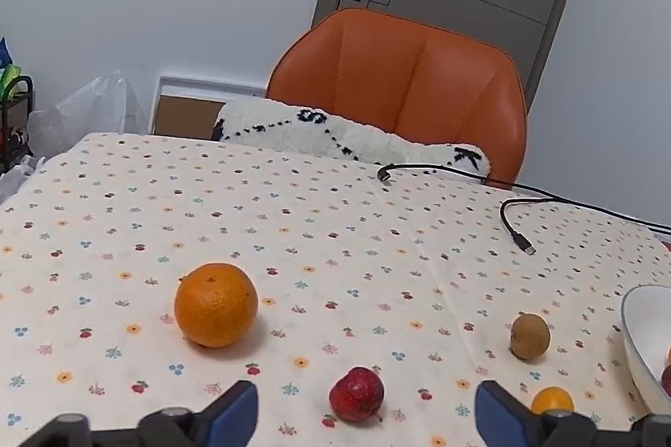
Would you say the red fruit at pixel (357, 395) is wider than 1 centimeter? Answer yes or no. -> yes
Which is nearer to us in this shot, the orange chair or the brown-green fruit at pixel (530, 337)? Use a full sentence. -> For the orange chair versus the brown-green fruit at pixel (530, 337), closer to the camera is the brown-green fruit.
